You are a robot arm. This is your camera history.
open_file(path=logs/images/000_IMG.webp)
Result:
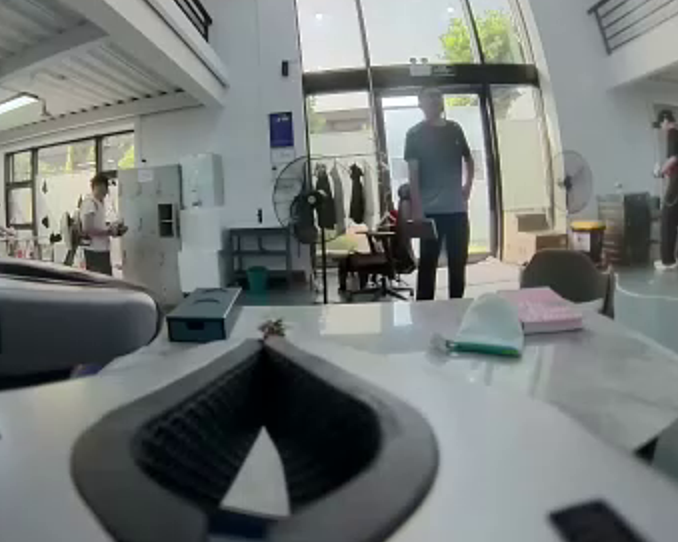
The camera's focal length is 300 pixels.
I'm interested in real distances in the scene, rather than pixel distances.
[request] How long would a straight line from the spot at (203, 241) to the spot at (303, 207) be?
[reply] 3.9 feet.
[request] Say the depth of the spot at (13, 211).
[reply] 10.9 feet.
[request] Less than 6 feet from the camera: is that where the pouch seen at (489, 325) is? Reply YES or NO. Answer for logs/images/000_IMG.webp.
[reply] YES.
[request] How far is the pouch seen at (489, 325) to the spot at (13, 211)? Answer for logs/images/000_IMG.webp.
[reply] 21.6 feet.
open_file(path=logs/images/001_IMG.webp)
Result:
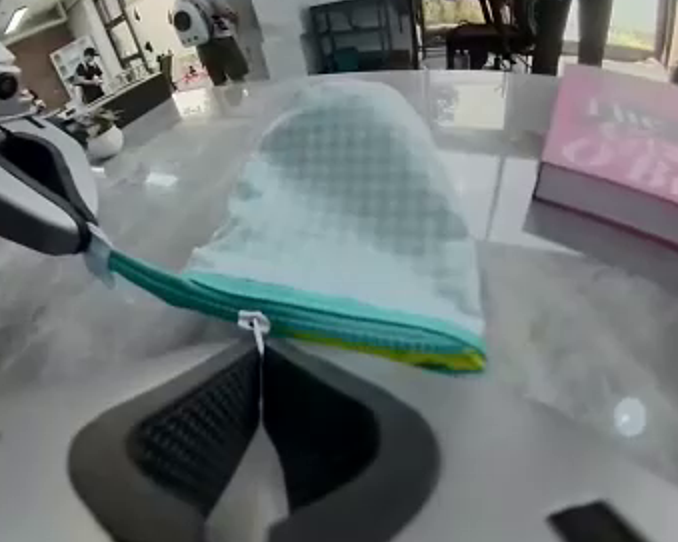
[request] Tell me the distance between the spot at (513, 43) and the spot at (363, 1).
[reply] 4.9 feet.
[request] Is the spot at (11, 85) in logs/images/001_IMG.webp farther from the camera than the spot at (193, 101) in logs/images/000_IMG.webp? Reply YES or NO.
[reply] NO.
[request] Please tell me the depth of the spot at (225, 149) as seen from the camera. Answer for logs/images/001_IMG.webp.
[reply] 1.0 feet.
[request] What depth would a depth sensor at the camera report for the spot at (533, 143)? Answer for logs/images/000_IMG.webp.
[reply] 12.5 feet.
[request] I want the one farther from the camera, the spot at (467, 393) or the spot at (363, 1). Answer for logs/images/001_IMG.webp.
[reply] The spot at (363, 1).
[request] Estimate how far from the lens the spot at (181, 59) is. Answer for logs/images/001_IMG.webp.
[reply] 11.0 feet.
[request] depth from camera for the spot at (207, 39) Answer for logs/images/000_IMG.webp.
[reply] 9.5 feet.
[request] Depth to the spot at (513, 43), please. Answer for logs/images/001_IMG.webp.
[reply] 4.9 feet.
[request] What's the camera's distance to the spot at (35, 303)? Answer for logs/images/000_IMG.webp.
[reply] 0.2 feet.
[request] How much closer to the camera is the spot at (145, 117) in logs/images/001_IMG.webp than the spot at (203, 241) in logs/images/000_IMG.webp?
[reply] 8.6 feet.
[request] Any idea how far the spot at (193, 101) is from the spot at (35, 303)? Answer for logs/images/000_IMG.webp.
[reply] 13.2 feet.
